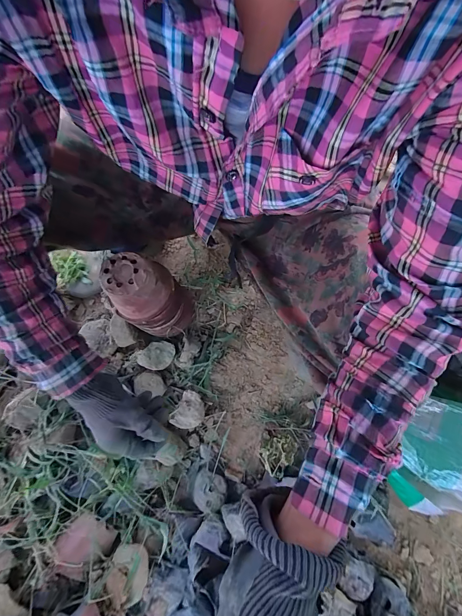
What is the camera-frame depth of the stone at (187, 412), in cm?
57.4
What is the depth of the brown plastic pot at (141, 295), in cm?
52.9
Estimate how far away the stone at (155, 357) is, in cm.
58.3
